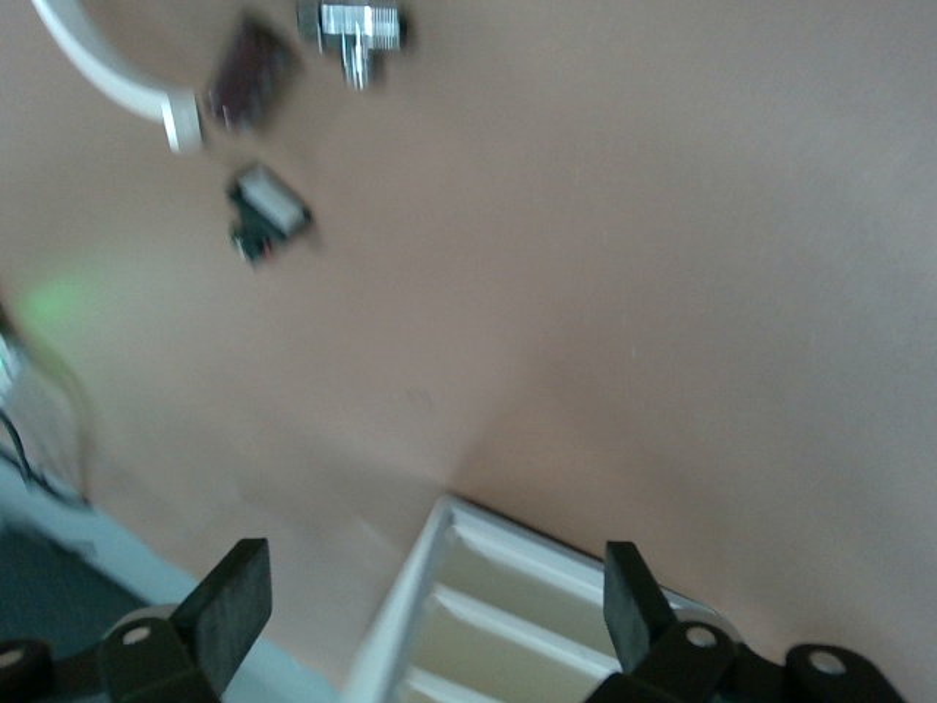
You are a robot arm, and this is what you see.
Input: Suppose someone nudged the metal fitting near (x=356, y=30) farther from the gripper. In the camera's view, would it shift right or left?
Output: left
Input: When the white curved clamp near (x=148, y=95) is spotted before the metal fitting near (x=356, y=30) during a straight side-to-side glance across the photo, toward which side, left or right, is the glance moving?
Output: right
